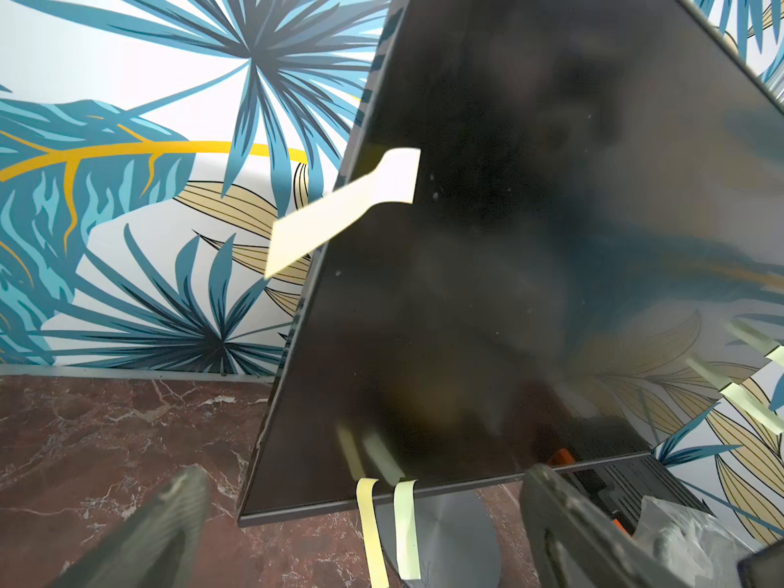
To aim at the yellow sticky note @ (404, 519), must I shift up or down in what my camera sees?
down
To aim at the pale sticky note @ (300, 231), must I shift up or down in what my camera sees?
up
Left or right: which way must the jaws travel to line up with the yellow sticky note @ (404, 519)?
right
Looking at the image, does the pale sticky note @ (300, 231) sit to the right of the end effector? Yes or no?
no
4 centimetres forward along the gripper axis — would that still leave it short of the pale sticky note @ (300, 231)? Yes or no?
no
